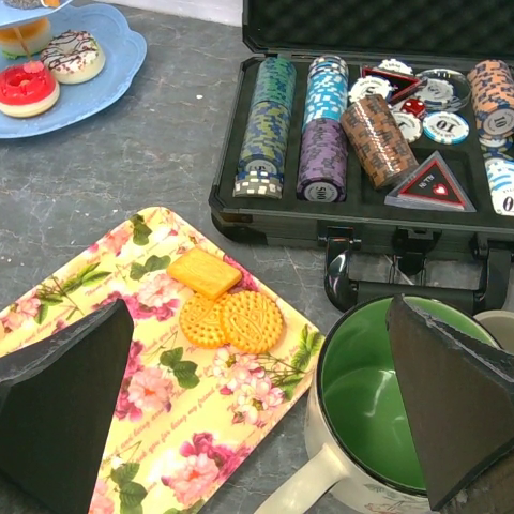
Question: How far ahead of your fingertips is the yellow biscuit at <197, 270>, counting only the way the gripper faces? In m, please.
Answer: 0.146

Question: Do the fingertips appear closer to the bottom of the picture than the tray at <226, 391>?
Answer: no

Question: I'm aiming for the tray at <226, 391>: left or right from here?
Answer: left

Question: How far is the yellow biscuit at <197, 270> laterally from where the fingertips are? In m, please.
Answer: 0.051 left

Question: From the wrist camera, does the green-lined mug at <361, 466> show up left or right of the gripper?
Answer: right

